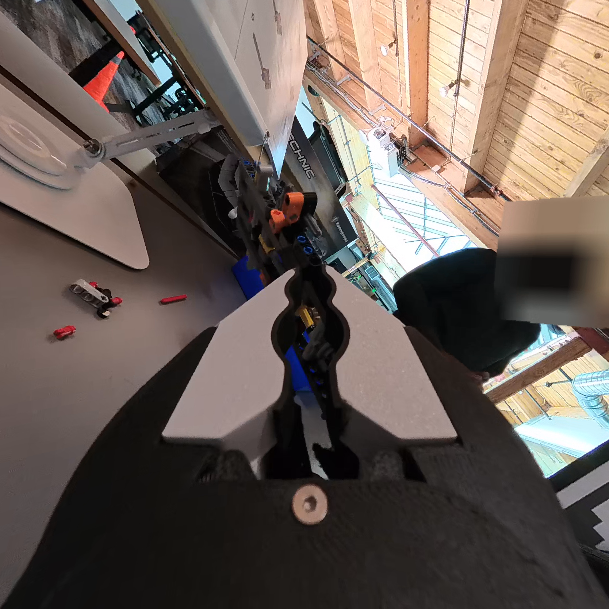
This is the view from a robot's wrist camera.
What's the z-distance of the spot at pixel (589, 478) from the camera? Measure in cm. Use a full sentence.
From where the picture was taken, the spot at pixel (589, 478) is about 52.1 cm away.
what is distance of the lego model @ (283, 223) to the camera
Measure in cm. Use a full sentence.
In camera coordinates, the lego model @ (283, 223) has a depth of 15.8 cm.
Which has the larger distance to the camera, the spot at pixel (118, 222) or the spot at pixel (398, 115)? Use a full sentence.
Of the two, the spot at pixel (118, 222) and the spot at pixel (398, 115), the farther is the spot at pixel (398, 115).
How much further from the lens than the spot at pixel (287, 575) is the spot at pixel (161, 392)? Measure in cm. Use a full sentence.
From the viewpoint, the spot at pixel (161, 392) is farther than the spot at pixel (287, 575) by approximately 3.2 cm.
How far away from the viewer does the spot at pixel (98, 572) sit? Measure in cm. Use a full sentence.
The spot at pixel (98, 572) lies at roughly 4.3 cm from the camera.
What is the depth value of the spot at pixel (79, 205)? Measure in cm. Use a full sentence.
The photo places the spot at pixel (79, 205) at a depth of 26.4 cm.
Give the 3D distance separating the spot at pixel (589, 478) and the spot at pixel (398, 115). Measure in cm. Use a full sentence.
Measured point to point, the spot at pixel (589, 478) and the spot at pixel (398, 115) are 560.6 cm apart.
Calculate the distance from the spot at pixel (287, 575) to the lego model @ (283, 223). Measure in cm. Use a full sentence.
The spot at pixel (287, 575) and the lego model @ (283, 223) are 14.2 cm apart.
